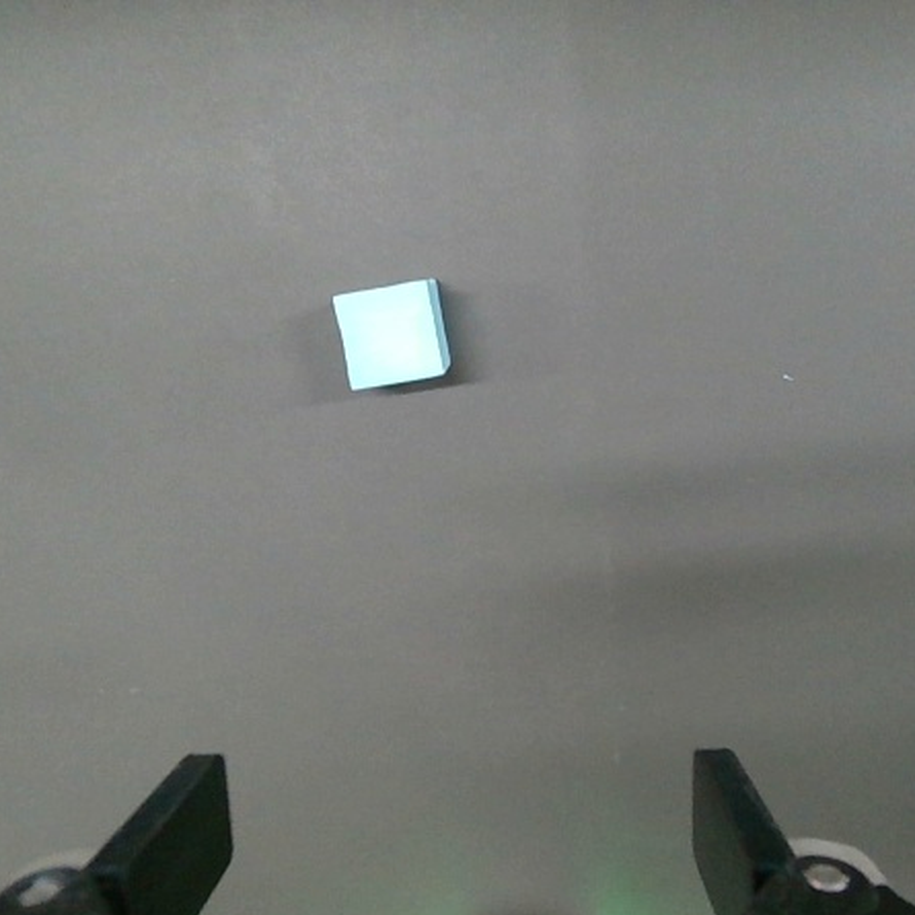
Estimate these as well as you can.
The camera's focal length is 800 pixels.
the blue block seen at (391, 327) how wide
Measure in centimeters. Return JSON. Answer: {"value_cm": 6.3}
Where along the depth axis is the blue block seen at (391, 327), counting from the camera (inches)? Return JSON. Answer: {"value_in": 19.5}
